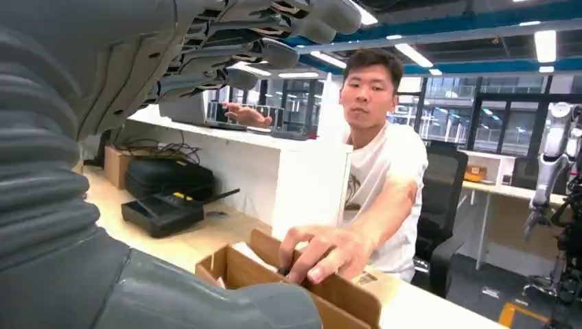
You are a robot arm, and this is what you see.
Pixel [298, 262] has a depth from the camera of 31.6 cm.
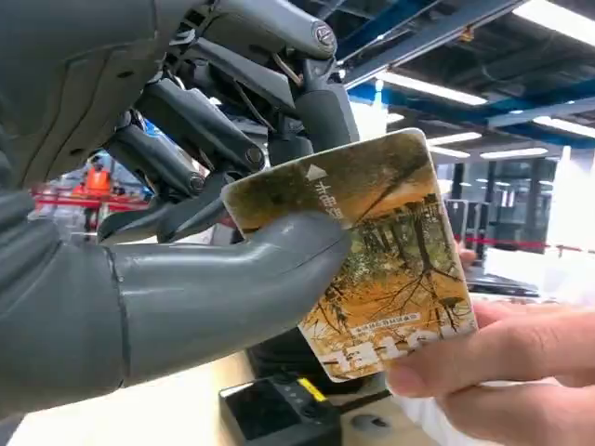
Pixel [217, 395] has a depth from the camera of 68.4 cm.
